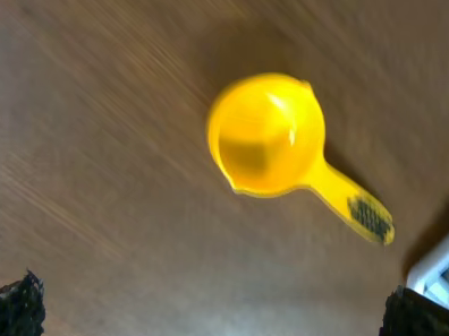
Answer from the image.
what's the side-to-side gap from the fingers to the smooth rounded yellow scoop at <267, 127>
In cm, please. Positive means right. 2.9
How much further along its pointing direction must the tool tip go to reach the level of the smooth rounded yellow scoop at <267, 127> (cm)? 14.1
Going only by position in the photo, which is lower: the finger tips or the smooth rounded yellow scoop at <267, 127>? the finger tips
